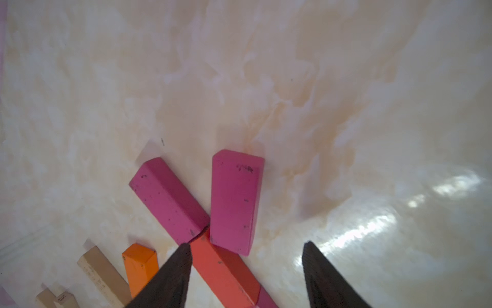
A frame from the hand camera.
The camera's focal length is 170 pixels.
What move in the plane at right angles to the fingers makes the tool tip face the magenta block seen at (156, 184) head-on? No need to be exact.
left by 63 millimetres / up by 15 millimetres
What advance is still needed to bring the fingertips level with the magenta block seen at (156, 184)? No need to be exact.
approx. 38 millimetres
